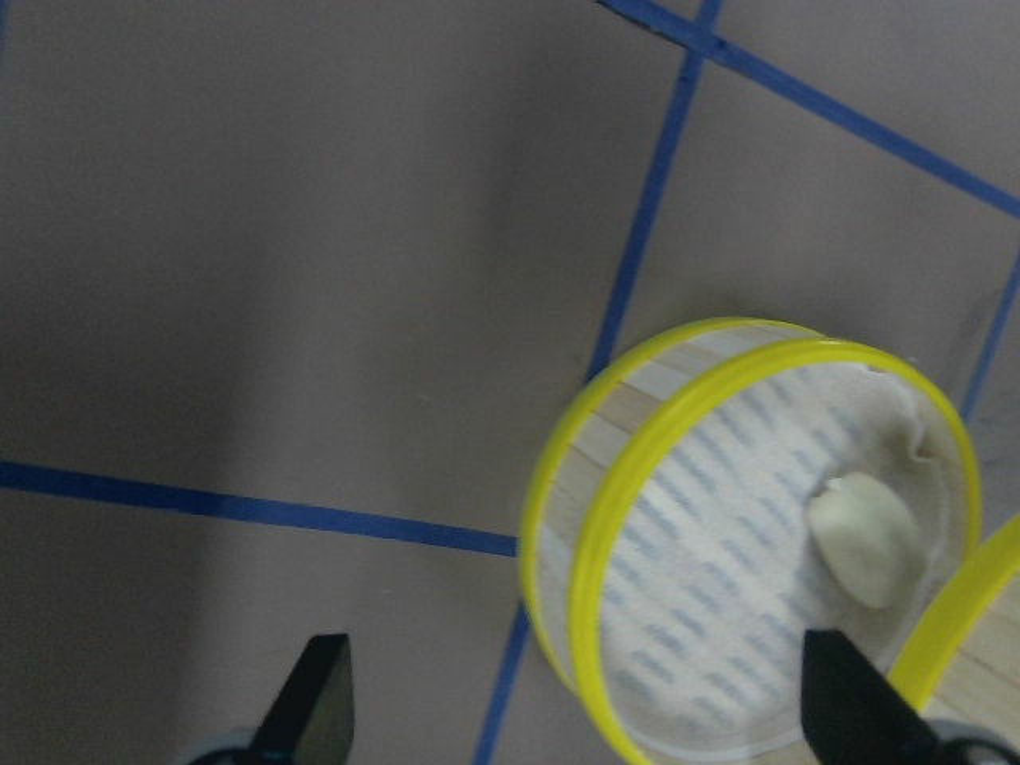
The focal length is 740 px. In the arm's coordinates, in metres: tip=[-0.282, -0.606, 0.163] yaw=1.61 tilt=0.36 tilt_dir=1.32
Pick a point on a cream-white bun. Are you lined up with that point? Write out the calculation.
Cream-white bun: at (861, 544)
Going straight down, the gripper lands at: (411, 444)
Error right in the image ≈ 0.182 m
Error up in the image ≈ -0.049 m
Image right, in the arm's axes = (cos(yaw), sin(yaw)) = (cos(1.61), sin(1.61)) = (-0.039, 0.999)
Image up, in the arm's axes = (-sin(yaw), cos(yaw)) = (-0.999, -0.039)
Move = error right × image right + error up × image up = 0.182 × (-0.039, 0.999) + (-0.049) × (-0.999, -0.039) = (0.042, 0.184) m
New position = tip + move = (-0.282, -0.606) + (0.042, 0.184) = (-0.240, -0.422) m
Length of the move = √(0.042² + 0.184²) = 0.189 m
Lined up (within 0.02 m)? 0.189 ≥ 0.02, so no
